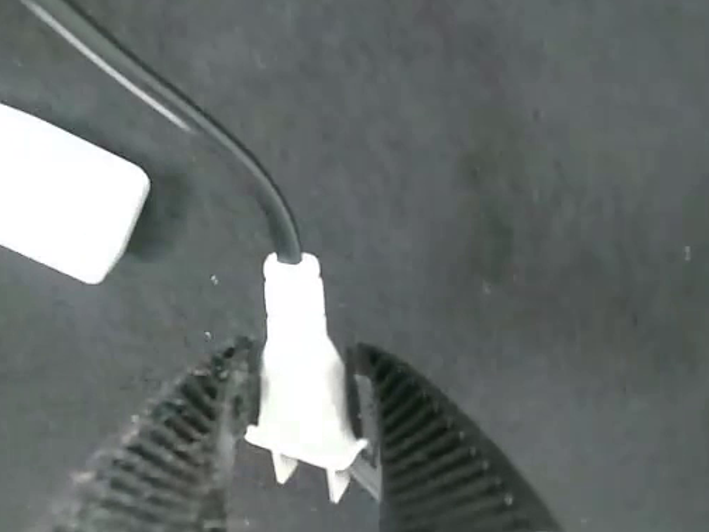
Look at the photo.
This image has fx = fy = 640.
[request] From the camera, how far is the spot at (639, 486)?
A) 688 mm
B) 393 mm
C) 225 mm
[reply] C) 225 mm
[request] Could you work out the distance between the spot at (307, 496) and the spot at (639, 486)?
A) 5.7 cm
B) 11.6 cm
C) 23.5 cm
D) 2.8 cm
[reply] B) 11.6 cm
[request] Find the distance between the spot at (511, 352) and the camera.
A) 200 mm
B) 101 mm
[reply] A) 200 mm
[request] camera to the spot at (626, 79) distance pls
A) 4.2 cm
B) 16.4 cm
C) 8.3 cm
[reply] B) 16.4 cm
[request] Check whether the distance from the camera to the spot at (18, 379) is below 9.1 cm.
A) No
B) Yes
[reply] A) No
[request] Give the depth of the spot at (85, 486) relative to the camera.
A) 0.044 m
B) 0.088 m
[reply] B) 0.088 m
